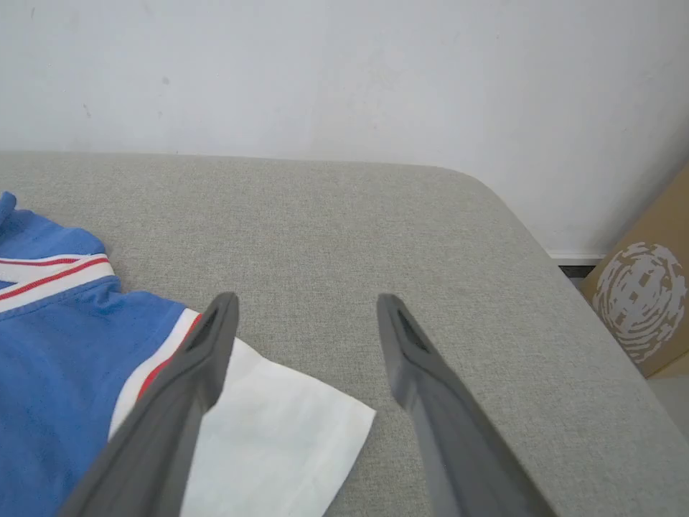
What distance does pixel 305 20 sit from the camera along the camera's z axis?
0.46 meters

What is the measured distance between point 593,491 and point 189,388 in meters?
0.25

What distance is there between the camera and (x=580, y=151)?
2.096 feet

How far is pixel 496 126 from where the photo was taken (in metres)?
0.59

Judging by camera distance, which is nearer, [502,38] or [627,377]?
[627,377]

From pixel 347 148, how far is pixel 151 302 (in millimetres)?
435

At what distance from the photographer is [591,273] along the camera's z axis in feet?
2.62

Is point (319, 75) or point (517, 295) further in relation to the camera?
point (319, 75)

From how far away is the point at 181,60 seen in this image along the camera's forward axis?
46.7 centimetres

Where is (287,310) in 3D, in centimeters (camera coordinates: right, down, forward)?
(-4.1, 3.7, 24.8)

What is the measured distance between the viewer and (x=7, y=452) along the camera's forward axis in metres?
0.14

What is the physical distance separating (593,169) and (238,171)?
624mm

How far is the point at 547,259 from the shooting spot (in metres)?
0.37

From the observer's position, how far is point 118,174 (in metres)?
0.35

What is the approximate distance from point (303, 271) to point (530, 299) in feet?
0.64

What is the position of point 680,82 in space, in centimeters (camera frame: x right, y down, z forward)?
(51.4, -27.0, 57.9)

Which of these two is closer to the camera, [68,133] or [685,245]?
[68,133]

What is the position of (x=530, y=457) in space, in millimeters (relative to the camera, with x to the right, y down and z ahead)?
(111, 119, 210)

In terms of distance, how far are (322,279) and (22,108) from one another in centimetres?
53.7

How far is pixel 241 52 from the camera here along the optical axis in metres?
0.47

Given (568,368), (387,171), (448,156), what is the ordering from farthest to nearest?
(448,156), (387,171), (568,368)

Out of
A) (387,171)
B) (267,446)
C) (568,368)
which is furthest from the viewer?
(387,171)

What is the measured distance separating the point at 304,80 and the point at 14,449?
20.01 inches
